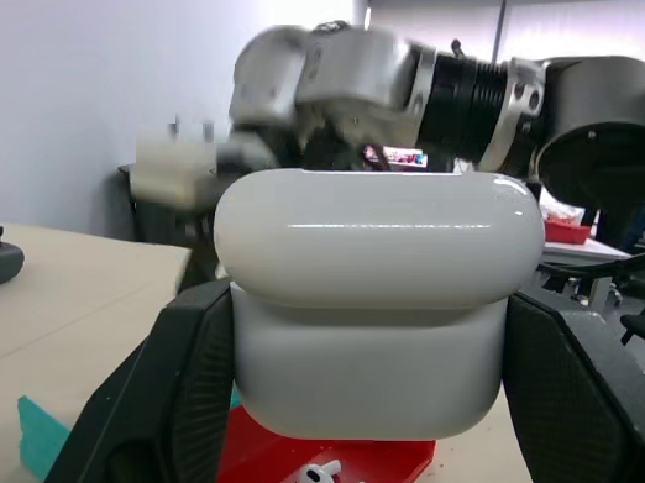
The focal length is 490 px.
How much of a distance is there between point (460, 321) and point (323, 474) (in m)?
0.23

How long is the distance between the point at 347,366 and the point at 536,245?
0.123 ft

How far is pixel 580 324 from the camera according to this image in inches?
2.88

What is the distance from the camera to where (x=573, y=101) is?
24.7cm

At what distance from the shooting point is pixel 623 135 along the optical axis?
0.24m

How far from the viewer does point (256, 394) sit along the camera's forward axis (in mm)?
87

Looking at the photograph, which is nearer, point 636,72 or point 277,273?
point 277,273

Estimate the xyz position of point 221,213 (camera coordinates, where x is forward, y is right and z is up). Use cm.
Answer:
(8.1, -1.6, 0.5)

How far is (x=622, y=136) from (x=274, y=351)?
0.23 m

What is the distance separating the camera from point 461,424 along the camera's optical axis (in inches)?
3.41

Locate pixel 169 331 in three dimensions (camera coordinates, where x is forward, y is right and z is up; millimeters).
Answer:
(75, -23, -14)

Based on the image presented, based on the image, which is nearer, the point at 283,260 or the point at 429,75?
the point at 283,260

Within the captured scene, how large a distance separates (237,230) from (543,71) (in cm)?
23.9

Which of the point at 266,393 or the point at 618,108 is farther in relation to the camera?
the point at 618,108

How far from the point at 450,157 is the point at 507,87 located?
48mm

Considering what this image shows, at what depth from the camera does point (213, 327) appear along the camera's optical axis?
0.08 meters

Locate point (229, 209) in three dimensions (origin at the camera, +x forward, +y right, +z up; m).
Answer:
(0.080, -0.015, 0.005)

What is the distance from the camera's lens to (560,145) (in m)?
0.25

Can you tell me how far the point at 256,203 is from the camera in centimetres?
8.0

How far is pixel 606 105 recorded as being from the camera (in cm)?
23.7

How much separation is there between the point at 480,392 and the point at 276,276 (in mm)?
42
